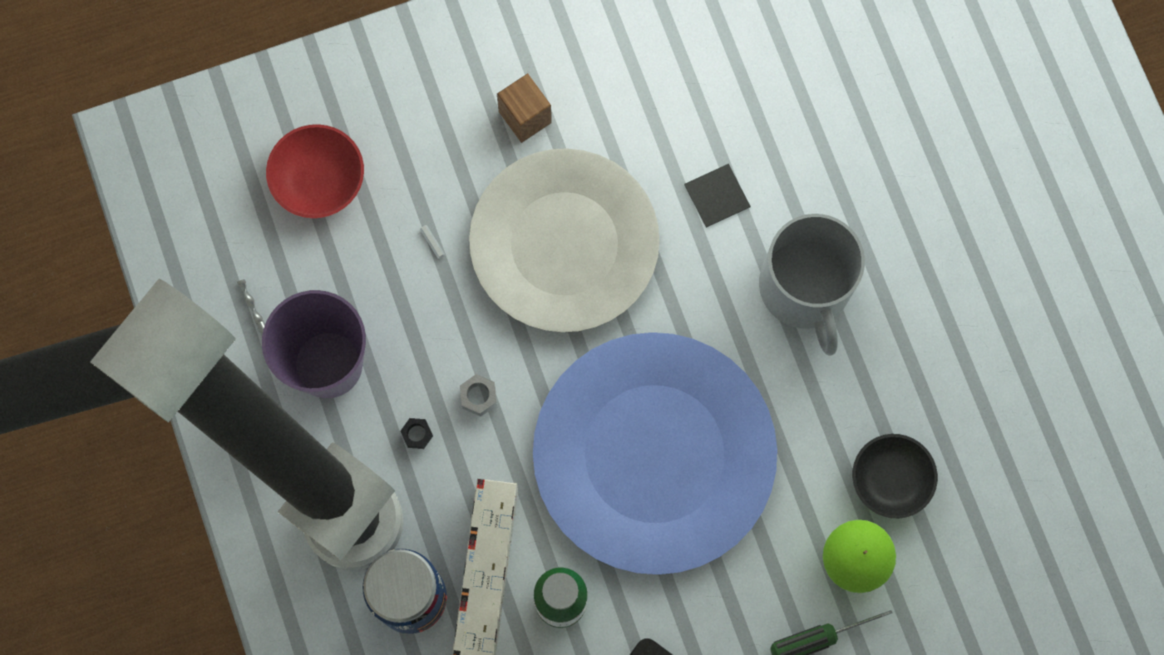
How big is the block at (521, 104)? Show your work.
Actual size ≈ 5.2 cm
Edges: (509, 85), (539, 130)
Size in pixels = √((539 − 509)² + (130 − 85)²) = 54 px
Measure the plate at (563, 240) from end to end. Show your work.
Actual size ≈ 17.6 cm
Edges: (470, 240), (658, 240)
Size in pixels = 658 − 470 = 188 px
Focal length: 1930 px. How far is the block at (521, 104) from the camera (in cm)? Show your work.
Depth = focal length × actual size / size in pixels = 1930 × 5.2 / 54 = 185.9 cm
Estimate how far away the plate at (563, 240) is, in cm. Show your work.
Depth = focal length × actual size / size in pixels = 1930 × 17.6 / 188 = 180.7 cm
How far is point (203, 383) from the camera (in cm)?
133.4
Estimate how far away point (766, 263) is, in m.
1.731
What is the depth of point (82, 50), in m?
2.647
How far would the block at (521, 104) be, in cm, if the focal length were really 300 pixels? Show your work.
Depth = focal length × actual size / size in pixels = 300 × 5.2 / 54 = 28.9 cm
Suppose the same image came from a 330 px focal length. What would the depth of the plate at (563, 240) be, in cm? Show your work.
Depth = focal length × actual size / size in pixels = 330 × 17.6 / 188 = 30.9 cm
